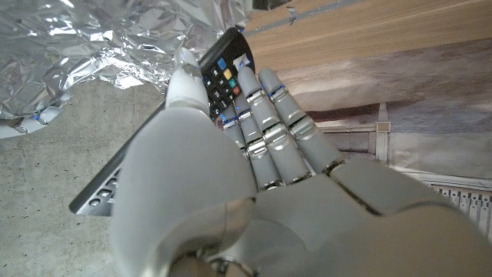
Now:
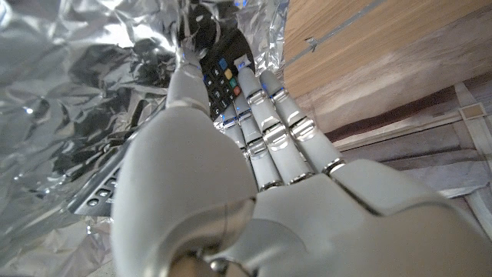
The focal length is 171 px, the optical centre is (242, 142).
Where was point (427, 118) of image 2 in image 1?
[355, 124]
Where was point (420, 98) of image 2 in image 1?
[357, 106]
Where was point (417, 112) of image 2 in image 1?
[351, 117]
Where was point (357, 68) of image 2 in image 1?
[322, 64]
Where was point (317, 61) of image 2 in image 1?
[292, 38]
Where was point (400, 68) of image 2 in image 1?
[351, 76]
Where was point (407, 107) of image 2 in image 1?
[345, 110]
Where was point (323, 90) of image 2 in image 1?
[289, 74]
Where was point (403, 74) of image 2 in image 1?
[352, 82]
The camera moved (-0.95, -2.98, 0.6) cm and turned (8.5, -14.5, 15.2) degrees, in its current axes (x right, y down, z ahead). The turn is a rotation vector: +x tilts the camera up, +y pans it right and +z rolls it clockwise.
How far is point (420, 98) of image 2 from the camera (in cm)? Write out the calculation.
Same point in image 1: (357, 106)
Lens distortion: small
With the camera's turn undone = (357, 106) rotated by (-8.5, 14.5, -15.2) degrees = (413, 86)
Parallax in y = 86 - 98 = -12 px
Pixels from centre = 86 - 142 = -56 px
Depth = (focal length * move down - pixels from centre * move ahead) / parallax = (171 * (-2.98) - (-56) * 0.6) / (-12) = (-509.58 - (-33.6)) / (-12) = -475.98 / (-12) = 39.7 cm
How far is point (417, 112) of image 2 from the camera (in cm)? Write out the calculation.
Same point in image 1: (351, 117)
Lens distortion: small
With the camera's turn undone = (351, 117) rotated by (-8.5, 14.5, -15.2) degrees = (410, 100)
Parallax in y = 100 - 112 = -12 px
Pixels from centre = 100 - 142 = -42 px
Depth = (focal length * move down - pixels from centre * move ahead) / parallax = (171 * (-2.98) - (-42) * 0.6) / (-12) = (-509.58 - (-25.2)) / (-12) = -484.38 / (-12) = 40.4 cm
